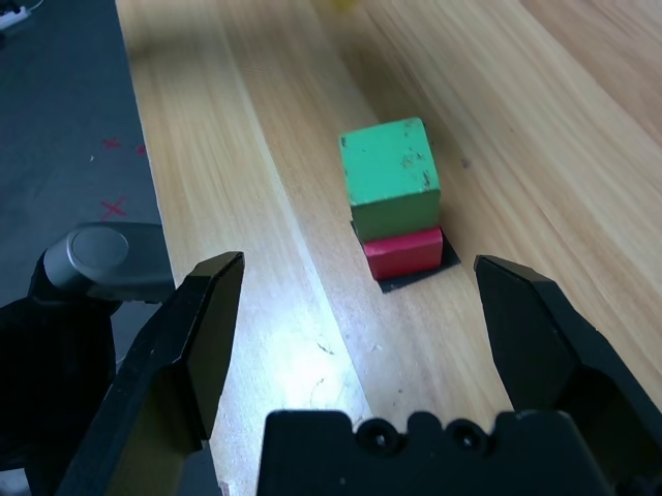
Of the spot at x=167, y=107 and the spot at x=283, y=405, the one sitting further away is the spot at x=167, y=107.
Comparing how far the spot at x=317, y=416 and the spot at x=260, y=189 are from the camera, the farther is the spot at x=260, y=189.
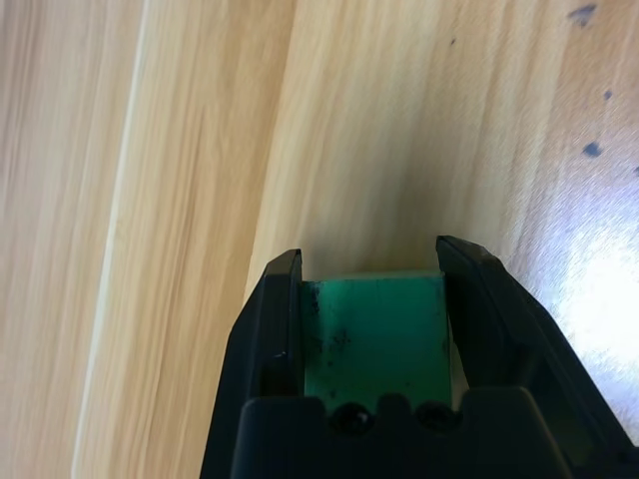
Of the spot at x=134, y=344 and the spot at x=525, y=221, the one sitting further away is the spot at x=134, y=344.
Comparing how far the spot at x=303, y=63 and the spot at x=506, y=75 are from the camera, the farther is the spot at x=303, y=63.
